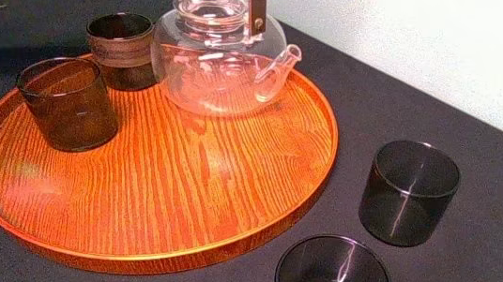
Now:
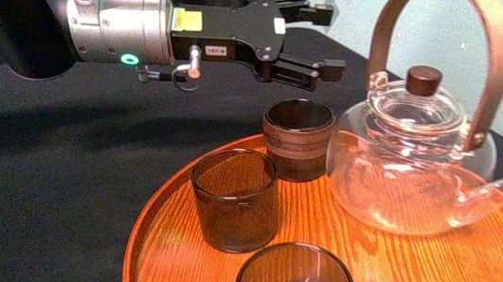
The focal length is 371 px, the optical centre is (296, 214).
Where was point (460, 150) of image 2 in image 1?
[247, 35]
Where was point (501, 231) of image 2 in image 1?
[304, 105]
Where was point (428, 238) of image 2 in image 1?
[247, 116]
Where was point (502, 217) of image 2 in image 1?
[305, 96]
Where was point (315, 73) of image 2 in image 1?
out of view
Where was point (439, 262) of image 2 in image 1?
[255, 132]
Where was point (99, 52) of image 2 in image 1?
out of view
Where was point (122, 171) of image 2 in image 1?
out of view
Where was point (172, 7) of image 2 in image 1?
out of view
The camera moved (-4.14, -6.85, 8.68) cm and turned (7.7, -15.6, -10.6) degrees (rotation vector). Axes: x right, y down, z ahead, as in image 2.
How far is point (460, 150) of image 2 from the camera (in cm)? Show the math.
In image 1: (247, 35)
Lens distortion: small
Corrected for the turn = (247, 35) rotated by (-7.7, 15.6, 10.6) degrees = (376, 95)
Parallax in x = 376 - 460 = -84 px
Pixels from centre = 376 - 296 = 80 px
Depth = (focal length × move right - pixels from centre × move ahead) / parallax = (371 × (-4.14) - 80 × 8.68) / (-84) = (-1535.94 - 694.4) / (-84) = -2230.34 / (-84) = 26.6 cm
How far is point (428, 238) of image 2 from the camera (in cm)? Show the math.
In image 1: (247, 116)
Lens distortion: small
Corrected for the turn = (247, 116) rotated by (-7.7, 15.6, 10.6) degrees = (362, 169)
Parallax in y = 169 - 238 = -69 px
Pixels from centre = 169 - 214 = -45 px
Depth = (focal length × move down - pixels from centre × move ahead) / parallax = (371 × (-6.85) - (-45) × 8.68) / (-69) = (-2541.35 - (-390.6)) / (-69) = -2150.75 / (-69) = 31.2 cm
